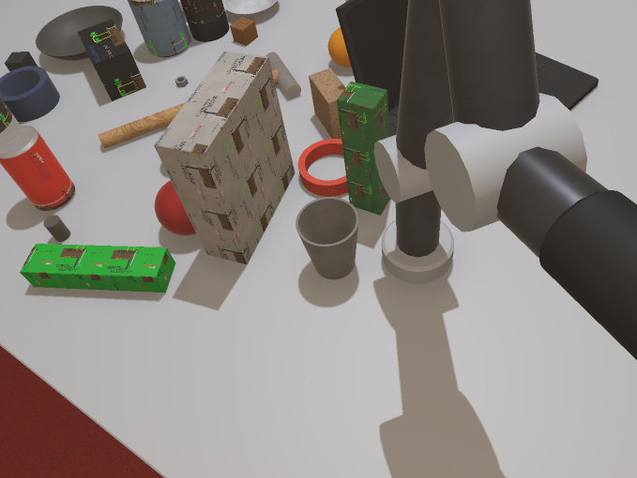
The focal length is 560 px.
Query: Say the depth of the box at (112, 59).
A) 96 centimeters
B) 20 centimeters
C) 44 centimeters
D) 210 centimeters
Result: A
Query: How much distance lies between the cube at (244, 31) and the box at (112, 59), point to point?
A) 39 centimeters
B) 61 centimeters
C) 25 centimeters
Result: C
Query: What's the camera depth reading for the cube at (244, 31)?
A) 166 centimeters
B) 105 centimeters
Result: B
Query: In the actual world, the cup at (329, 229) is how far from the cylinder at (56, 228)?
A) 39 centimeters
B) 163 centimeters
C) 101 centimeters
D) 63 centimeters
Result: A
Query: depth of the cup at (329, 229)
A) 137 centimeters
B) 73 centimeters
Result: B
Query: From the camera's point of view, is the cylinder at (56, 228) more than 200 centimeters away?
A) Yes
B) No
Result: B
